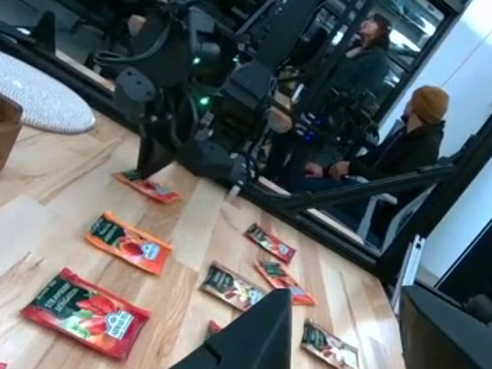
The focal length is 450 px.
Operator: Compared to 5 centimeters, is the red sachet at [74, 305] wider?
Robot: yes
